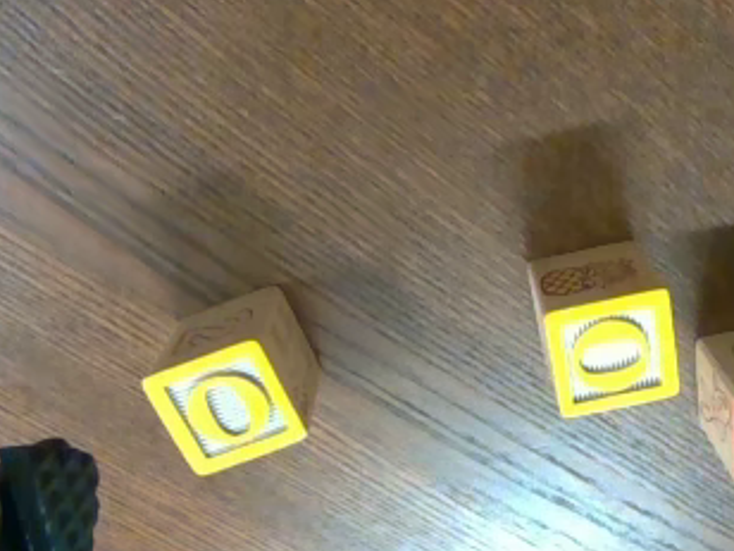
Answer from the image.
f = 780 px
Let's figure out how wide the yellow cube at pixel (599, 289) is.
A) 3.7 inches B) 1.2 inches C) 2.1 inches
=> B
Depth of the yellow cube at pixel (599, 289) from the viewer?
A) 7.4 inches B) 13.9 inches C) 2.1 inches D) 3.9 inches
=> A
